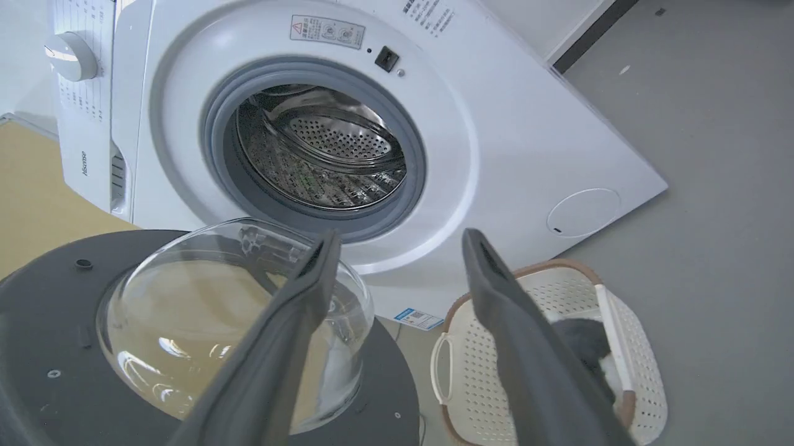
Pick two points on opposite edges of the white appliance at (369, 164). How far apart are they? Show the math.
True size ≈ 89.7 cm
Edge pixels: (63, 164), (647, 164)
Apparent size = 647 - 63 = 584 px
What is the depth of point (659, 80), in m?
0.570
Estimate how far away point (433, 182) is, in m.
0.480
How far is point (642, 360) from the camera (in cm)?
35.1
